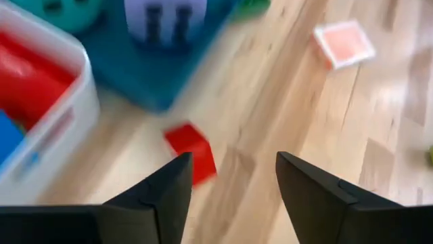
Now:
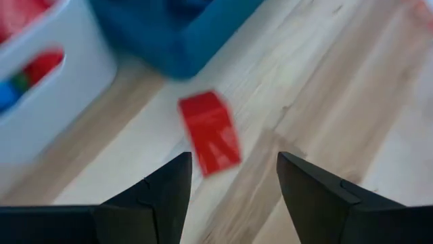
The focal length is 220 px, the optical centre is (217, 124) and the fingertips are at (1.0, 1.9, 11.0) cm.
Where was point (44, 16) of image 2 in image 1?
[69, 94]
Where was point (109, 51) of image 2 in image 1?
[96, 95]
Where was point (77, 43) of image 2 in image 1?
[84, 101]
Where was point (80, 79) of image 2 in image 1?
[78, 124]
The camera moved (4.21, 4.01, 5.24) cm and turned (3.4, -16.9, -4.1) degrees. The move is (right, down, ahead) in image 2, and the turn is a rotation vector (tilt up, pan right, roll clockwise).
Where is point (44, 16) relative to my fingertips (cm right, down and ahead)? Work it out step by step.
Same point in image 1: (69, 94)
Lens distortion: small
With the camera's turn undone = (69, 94) rotated by (-3.4, 16.9, 4.1) degrees = (152, 103)
Disparity in x = 152 − 44 = 108 px
Pixels from centre = 152 − 217 = -65 px
Depth = (focal length × move right − pixels from centre × move ahead) ÷ disparity = (220 × 4.21 − (-65) × 5.24) ÷ 108 = (926.2 − (-340.6)) ÷ 108 = 1266.8 ÷ 108 = 11.7 cm
Right of the camera = (x − centre x) × depth ÷ focal length = (44 − 217) × 11.7 ÷ 220 = -9.2 cm
Down from the camera = (y − centre y) × depth ÷ focal length = (16 − 124) × 11.7 ÷ 220 = -5.7 cm
From the fingertips = (right, down, depth) − fingertips = (-9.2, -5.7, 11.7) − (1.0, 1.9, 11.0) = (-10.2, -7.6, 0.7) cm
Would closing now pinch that exact spot? no
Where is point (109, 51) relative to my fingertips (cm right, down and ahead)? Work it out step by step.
Same point in image 1: (96, 95)
Lens distortion: small
With the camera's turn undone = (96, 95) rotated by (-3.4, 16.9, 4.1) degrees = (173, 105)
Disparity in x = 173 − 109 = 64 px
Pixels from centre = 173 − 217 = -44 px
Depth = (focal length × move right − pixels from centre × move ahead) ÷ disparity = (220 × 4.21 − (-44) × 5.24) ÷ 64 = (926.2 − (-230.56)) ÷ 64 = 1156.76 ÷ 64 = 18.1 cm
Right of the camera = (x − centre x) × depth ÷ focal length = (109 − 217) × 18.1 ÷ 220 = -8.9 cm
Down from the camera = (y − centre y) × depth ÷ focal length = (51 − 124) × 18.1 ÷ 220 = -6.0 cm
From the fingertips = (right, down, depth) − fingertips = (-8.9, -6.0, 18.1) − (1.0, 1.9, 11.0) = (-9.9, -7.9, 7.1) cm
Would closing now pinch that exact spot? no
